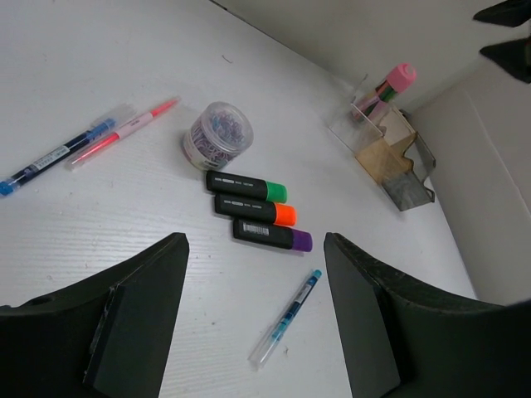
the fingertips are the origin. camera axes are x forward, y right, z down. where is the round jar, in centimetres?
(17.6, -4.4, -8.5)
